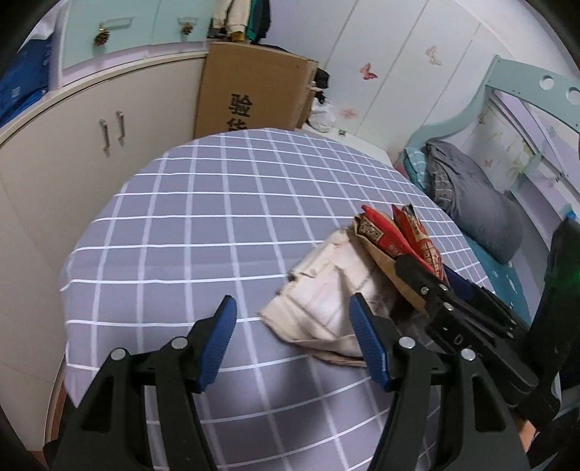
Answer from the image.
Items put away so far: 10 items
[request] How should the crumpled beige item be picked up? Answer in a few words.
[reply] Pinch a raised fold gently
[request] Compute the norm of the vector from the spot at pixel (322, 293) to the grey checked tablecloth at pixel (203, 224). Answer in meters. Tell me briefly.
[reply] Straight line: 0.12m.
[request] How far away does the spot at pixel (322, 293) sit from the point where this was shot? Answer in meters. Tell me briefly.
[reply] Approximately 0.17m.
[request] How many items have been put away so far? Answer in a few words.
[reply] 10 items
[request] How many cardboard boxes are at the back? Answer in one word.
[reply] One
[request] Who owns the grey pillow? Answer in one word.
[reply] Unknown
